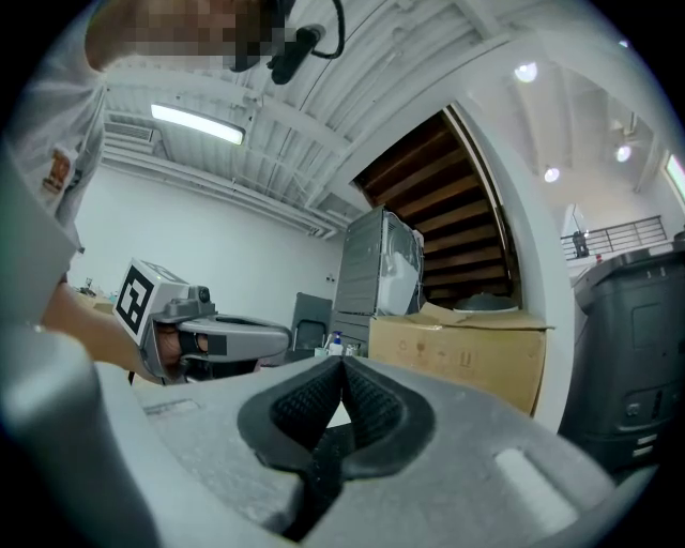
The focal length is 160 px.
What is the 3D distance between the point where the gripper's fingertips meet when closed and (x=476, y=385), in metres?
0.385

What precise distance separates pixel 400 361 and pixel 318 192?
217.8 cm

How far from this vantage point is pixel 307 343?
2458mm

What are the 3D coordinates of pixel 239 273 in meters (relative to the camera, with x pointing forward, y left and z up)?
(2.216, 1.622, -0.026)

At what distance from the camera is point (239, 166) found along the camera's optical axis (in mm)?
1950

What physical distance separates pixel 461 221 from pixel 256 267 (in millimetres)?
2900

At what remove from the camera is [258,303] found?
2.297 meters

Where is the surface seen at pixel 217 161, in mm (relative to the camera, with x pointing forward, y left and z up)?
(1796, 1948, 1697)

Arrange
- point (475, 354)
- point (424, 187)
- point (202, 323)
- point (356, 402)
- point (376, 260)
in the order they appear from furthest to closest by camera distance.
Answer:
point (424, 187) > point (376, 260) > point (475, 354) > point (202, 323) > point (356, 402)

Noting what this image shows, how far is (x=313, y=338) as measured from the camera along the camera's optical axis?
2524mm

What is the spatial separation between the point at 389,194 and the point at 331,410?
2183 mm

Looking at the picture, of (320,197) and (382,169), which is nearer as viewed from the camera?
(382,169)

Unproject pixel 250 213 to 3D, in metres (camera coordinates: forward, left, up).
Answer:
(2.451, 1.612, 1.000)

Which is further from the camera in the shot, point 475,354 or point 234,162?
point 234,162

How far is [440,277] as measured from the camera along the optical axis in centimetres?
231.4

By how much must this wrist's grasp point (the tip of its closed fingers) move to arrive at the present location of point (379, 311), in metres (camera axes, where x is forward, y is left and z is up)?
(0.895, -0.226, -0.204)

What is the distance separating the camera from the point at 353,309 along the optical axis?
1.180 meters

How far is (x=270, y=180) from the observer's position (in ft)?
7.364

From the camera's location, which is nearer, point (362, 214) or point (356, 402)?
point (356, 402)

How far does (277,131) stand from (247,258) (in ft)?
6.045

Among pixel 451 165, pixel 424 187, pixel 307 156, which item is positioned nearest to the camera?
pixel 451 165

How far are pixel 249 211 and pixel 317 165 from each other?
1.411 meters

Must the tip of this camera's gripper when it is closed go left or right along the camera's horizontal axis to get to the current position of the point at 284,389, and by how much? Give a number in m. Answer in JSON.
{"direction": "left", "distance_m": 0.020}

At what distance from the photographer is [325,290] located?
9.925ft

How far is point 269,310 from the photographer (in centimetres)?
236.4

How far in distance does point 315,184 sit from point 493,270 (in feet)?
9.111

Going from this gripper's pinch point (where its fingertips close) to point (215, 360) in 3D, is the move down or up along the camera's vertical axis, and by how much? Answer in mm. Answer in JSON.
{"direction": "down", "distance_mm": 28}
